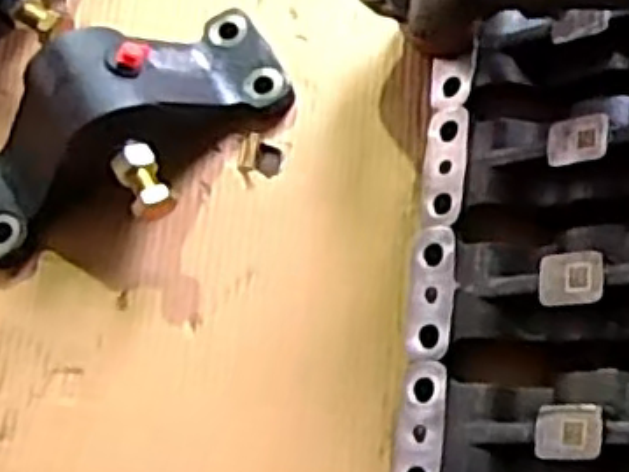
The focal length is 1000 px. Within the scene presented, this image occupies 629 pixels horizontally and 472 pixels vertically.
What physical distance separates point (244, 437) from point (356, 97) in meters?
0.233

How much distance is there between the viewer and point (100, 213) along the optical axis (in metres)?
0.685

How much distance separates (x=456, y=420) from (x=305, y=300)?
13.7 centimetres

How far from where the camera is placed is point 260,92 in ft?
2.205

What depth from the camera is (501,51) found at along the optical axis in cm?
63.2

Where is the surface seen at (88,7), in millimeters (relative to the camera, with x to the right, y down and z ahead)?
(-159, -163, 736)

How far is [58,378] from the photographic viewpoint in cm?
65.3

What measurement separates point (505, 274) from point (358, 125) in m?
0.159

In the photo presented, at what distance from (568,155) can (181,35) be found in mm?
296

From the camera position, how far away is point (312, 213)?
0.666 m

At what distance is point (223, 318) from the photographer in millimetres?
656

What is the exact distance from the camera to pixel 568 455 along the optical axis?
51.5 cm

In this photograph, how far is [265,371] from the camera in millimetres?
653

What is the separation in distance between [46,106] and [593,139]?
333mm

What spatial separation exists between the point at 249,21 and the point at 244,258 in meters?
0.167

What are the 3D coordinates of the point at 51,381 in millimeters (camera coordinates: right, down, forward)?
(-159, 88, 653)

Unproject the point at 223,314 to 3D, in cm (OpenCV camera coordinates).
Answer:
(-5.6, 4.9, 65.6)

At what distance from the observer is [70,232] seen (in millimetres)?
682
